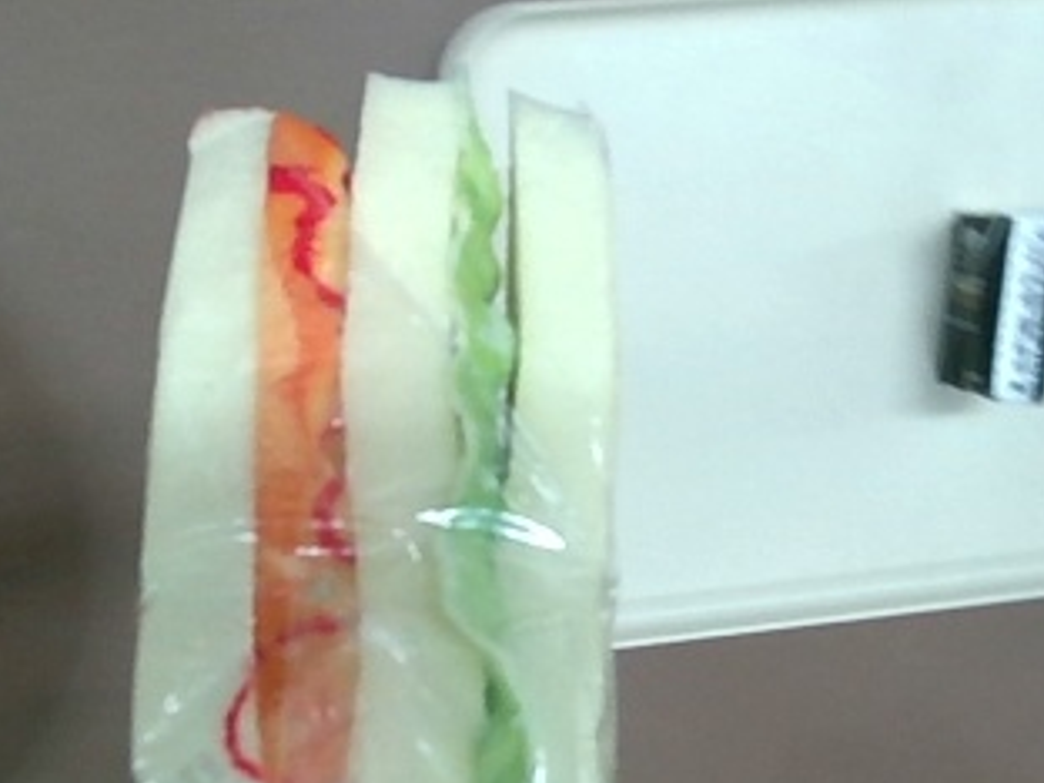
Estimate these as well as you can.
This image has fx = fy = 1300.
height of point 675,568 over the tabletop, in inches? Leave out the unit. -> 0.0
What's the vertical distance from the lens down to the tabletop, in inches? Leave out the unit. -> 21.1
